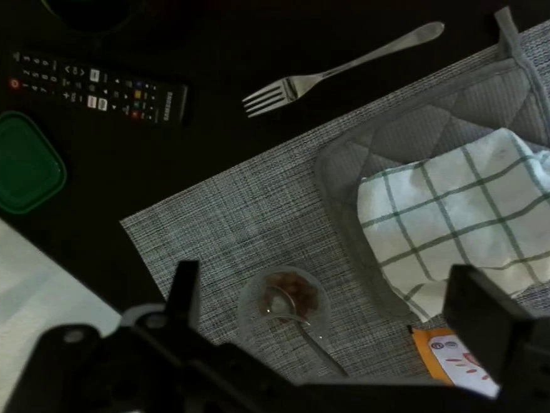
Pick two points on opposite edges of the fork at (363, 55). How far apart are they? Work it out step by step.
Real size ~ 18.1 cm
Edges: (245, 109), (440, 22)
Size in pixels = sqrt((440 - 245)**2 + (109 - 22)**2) = 214 px
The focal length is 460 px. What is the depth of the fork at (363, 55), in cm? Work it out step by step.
Depth = focal length * real size / size in pixels = 460 * 18.1 / 214 = 38.9 cm
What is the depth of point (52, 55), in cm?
41.6
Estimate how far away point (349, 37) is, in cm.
40.0
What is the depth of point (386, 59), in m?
0.40
